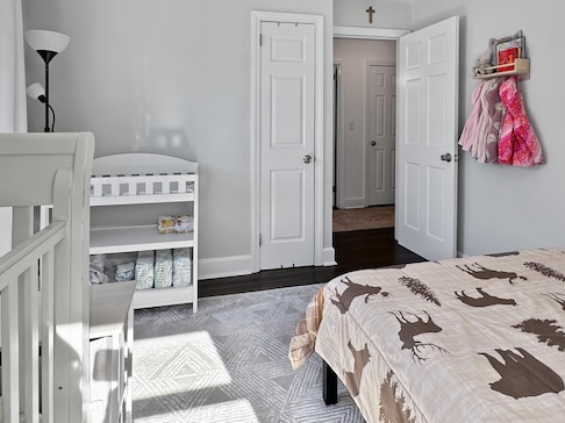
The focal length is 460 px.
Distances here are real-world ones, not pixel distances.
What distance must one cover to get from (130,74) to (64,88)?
466 millimetres

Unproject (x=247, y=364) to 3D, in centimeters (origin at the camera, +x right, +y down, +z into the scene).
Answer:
(-18, 77, 231)

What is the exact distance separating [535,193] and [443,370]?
89.1 inches

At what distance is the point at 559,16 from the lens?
2.69m

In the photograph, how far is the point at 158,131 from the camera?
11.3ft

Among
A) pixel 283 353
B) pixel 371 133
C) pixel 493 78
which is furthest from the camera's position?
pixel 371 133

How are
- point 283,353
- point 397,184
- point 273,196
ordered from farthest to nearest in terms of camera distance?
point 397,184, point 273,196, point 283,353

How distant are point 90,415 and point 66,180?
24.7 inches

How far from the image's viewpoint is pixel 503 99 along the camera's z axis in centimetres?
306

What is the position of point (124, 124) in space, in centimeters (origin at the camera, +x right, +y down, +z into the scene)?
(-117, -64, 339)

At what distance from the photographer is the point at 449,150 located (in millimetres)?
3622

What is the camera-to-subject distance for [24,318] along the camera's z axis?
0.83 meters

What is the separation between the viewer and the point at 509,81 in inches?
118

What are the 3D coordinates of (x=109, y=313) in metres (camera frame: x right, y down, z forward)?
(-0.52, 0.30, 1.38)

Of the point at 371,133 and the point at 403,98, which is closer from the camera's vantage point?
the point at 403,98

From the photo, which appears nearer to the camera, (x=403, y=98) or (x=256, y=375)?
(x=256, y=375)

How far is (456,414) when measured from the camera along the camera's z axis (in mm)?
1035

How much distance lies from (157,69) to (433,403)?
3.05m

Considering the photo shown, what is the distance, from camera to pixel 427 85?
387 centimetres

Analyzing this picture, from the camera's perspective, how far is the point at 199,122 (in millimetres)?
3523

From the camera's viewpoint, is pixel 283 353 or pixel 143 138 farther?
pixel 143 138

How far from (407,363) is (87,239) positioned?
0.89 metres

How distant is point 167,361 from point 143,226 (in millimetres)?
1401
